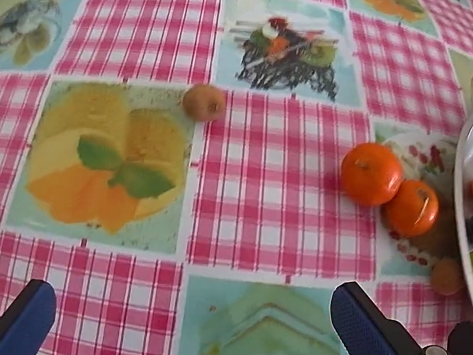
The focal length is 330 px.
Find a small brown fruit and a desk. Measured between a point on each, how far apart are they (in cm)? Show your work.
Small brown fruit: pixel (204, 100), depth ≈ 20.0 cm
Desk: pixel (131, 31), depth ≈ 25.1 cm
Gap across the image ≈ 9.4 cm
Depth gap = 25.1 - 20.0 = 5.1 cm
Total distance = √(gap across the image² + depth gap²) = √(9.4² + 5.1²) = 10.7 cm
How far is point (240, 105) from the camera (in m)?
0.226
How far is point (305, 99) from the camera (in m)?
0.228
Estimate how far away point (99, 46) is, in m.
0.246
